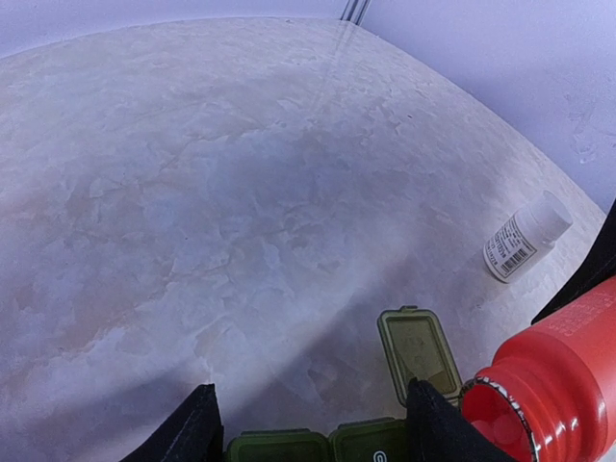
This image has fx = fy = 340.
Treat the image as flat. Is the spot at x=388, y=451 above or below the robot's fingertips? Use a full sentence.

In the image, the spot at x=388, y=451 is below the robot's fingertips.

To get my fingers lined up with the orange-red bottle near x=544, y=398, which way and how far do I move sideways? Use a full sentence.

The side offset from the fingertips to the orange-red bottle near x=544, y=398 works out to 5.5cm to the right.

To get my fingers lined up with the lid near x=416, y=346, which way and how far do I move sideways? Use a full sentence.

The side offset from the fingertips to the lid near x=416, y=346 works out to 4.0cm to the right.

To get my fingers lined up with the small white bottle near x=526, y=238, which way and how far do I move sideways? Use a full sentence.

The side offset from the fingertips to the small white bottle near x=526, y=238 works out to 12.8cm to the right.

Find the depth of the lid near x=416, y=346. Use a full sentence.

The lid near x=416, y=346 has a depth from the camera of 12.1cm.

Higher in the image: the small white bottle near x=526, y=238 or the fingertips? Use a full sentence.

In the image, the small white bottle near x=526, y=238 appears higher than the fingertips.

